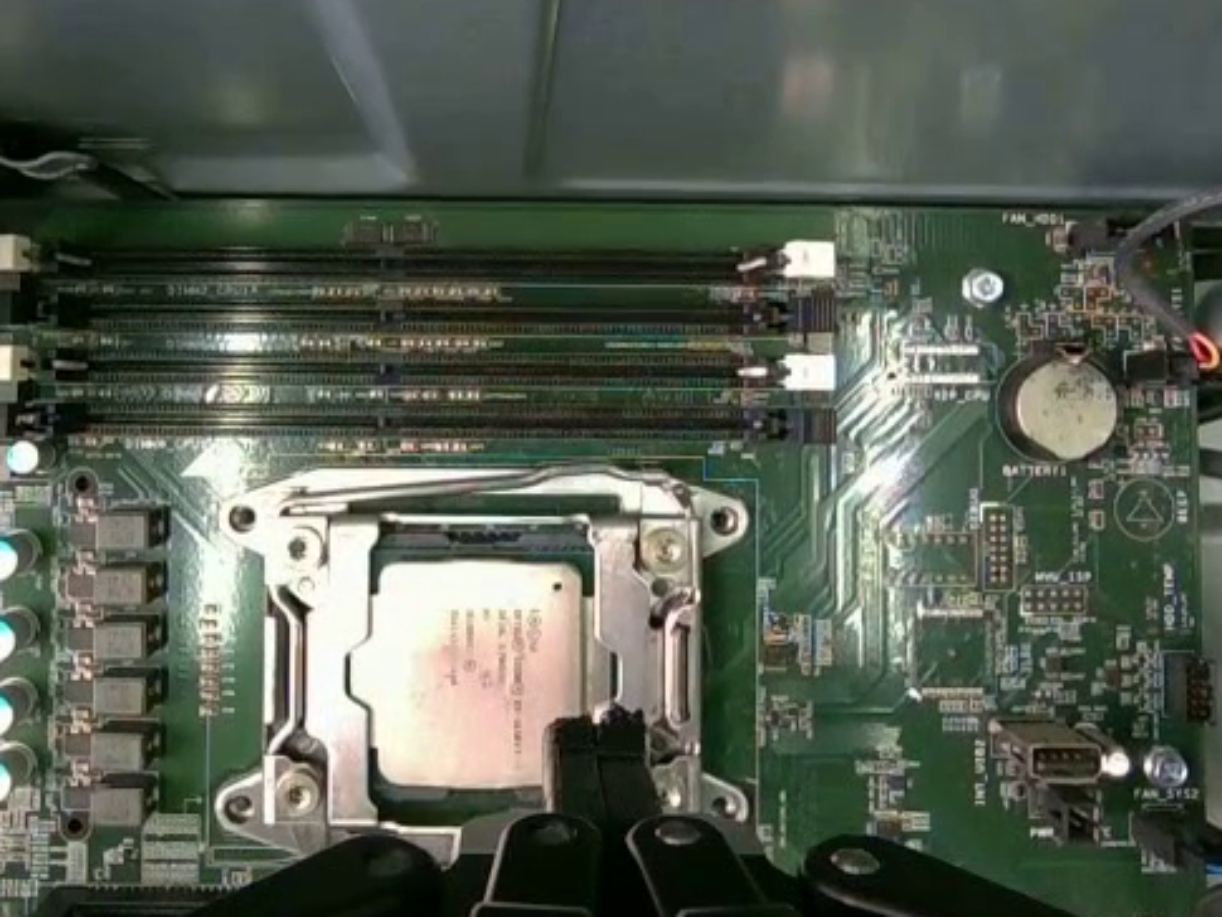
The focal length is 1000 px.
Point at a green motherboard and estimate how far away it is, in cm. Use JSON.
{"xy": [956, 600], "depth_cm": 19.6}
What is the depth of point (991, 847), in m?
0.194
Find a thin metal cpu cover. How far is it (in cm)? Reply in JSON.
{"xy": [434, 666], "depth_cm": 18.7}
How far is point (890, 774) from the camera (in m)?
0.194
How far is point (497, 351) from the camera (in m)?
0.195
